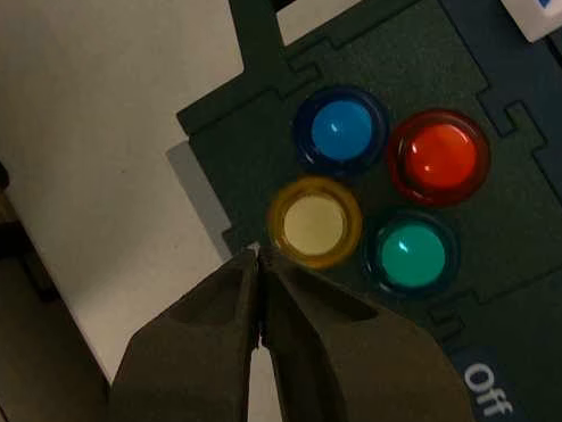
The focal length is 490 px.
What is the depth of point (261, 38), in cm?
17.5
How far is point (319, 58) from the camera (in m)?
0.170
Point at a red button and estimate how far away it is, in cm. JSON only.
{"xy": [439, 158], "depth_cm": 15.5}
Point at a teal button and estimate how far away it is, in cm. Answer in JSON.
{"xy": [411, 254], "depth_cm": 15.7}
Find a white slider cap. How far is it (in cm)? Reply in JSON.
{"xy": [539, 5], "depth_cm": 14.3}
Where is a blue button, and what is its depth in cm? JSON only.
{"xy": [338, 129], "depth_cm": 16.1}
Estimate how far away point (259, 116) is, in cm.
17.5
